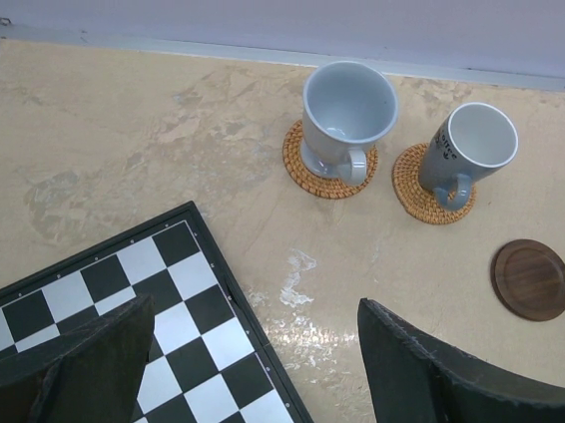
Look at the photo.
1. Which horizontal direction should the dark brown round wooden coaster at (531,276) be moved so that it is in the centre of the image, not off to one side?
Options: right | left
left
2. Someone wants to drag the dark brown round wooden coaster at (531,276) to the woven coaster at (333,189). Do they drag it right or left in the picture?
Options: right | left
left
3. From the woven coaster at (333,189), is the dark brown round wooden coaster at (531,276) down or up in the frame?
Options: up | down
down
